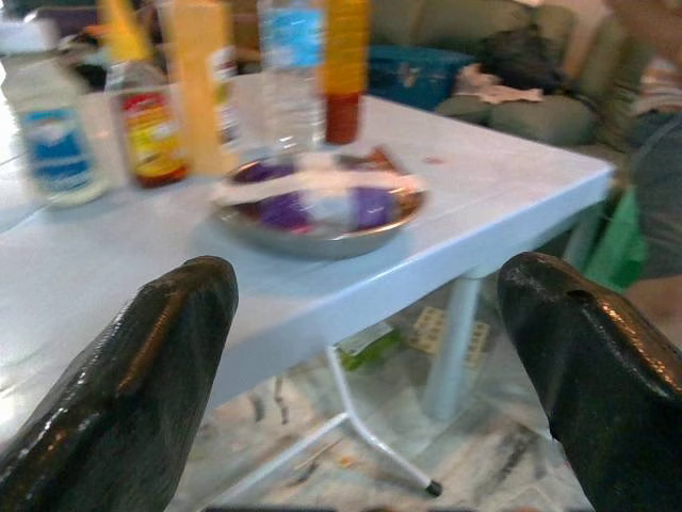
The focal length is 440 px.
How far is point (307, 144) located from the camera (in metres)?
0.54

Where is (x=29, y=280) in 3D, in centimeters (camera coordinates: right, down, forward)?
(-24.2, 2.1, 32.4)

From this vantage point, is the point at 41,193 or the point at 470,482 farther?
the point at 470,482

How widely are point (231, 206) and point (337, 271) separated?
4.00 inches

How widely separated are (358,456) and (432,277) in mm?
750

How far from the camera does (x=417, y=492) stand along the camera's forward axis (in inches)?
35.62

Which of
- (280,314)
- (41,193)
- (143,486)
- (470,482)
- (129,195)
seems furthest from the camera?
(470,482)

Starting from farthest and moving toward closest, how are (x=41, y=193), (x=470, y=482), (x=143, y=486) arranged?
(x=470, y=482) → (x=41, y=193) → (x=143, y=486)

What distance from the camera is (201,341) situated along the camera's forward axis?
3.17 inches

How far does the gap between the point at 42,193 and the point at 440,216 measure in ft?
1.22

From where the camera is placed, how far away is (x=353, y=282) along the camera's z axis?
322mm

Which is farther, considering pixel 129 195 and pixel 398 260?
pixel 129 195

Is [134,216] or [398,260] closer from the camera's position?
[398,260]

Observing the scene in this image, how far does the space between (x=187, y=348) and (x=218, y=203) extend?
29.9 centimetres

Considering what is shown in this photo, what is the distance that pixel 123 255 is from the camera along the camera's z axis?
1.157 feet

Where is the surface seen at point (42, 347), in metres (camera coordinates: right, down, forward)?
(-0.187, 0.058, 0.262)

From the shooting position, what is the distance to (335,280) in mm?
322

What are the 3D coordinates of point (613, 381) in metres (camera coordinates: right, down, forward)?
(0.041, 0.020, 0.064)

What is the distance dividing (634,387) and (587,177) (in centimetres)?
52.8

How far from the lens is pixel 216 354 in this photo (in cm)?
9.1

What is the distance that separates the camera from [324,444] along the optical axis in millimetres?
998

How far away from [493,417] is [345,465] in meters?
0.40

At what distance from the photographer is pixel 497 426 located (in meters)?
1.05
